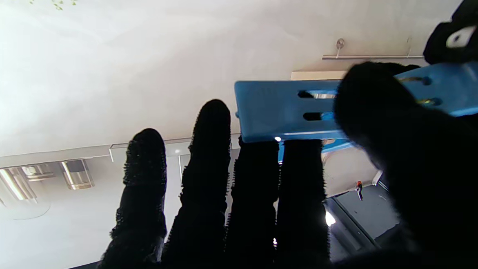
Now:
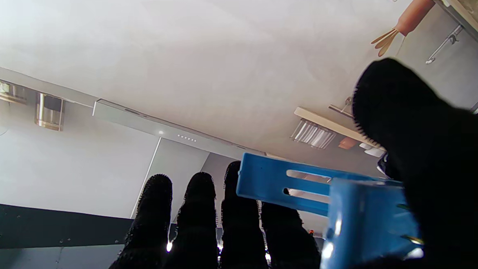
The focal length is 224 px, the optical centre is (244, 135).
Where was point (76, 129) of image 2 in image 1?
[105, 179]
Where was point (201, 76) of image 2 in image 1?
[189, 84]
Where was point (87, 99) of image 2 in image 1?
[102, 150]
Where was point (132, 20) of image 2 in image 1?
[106, 63]
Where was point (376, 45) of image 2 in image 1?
out of view
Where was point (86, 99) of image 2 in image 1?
[101, 150]
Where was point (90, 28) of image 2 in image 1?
[74, 87]
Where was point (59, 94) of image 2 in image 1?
[77, 155]
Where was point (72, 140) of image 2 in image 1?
[106, 190]
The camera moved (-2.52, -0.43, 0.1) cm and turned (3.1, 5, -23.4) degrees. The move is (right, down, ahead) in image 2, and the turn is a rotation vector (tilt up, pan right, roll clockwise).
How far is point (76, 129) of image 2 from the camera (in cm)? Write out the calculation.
Same point in image 1: (105, 179)
Lens distortion: small
Without the rotation = (105, 179) rotated by (-3.1, -5, 23.4) degrees = (67, 127)
Shift in x = 67 - 76 = -9 px, too small to triangulate
Estimated depth ≈ 63.0 cm
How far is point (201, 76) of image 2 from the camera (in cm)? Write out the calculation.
Same point in image 1: (189, 84)
Lens distortion: small
Without the rotation = (189, 84) rotated by (-3.1, -5, 23.4) degrees = (192, 74)
Shift in x = 192 - 201 = -9 px, too small to triangulate
Estimated depth ≈ 62.1 cm
